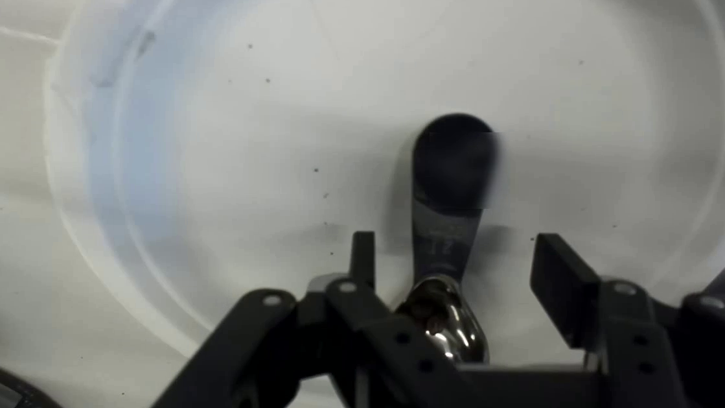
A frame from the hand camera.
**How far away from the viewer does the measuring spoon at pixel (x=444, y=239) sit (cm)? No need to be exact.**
The camera is 17 cm from the measuring spoon at pixel (x=444, y=239).

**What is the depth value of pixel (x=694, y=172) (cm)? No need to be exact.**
16 cm or so.

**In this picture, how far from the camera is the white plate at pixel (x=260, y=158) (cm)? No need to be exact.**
Maybe 16 cm.

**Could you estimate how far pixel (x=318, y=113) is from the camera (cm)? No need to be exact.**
Roughly 15 cm from the viewpoint.

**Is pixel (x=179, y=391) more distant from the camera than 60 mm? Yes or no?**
yes

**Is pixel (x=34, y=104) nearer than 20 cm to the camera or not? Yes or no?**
yes

